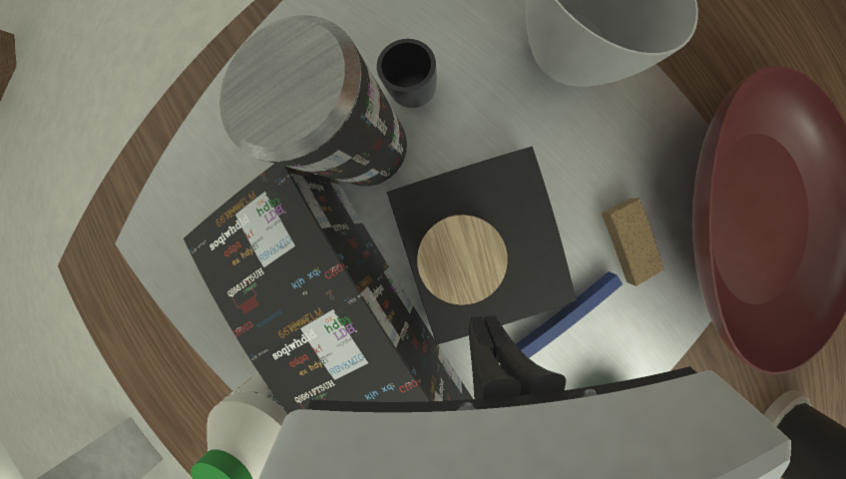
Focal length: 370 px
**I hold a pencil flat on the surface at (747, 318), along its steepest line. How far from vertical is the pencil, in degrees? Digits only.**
63

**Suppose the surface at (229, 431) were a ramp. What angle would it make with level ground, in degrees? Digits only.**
56

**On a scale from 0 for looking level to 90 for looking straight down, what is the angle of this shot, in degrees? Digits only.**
84

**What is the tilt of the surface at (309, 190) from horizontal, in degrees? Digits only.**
90

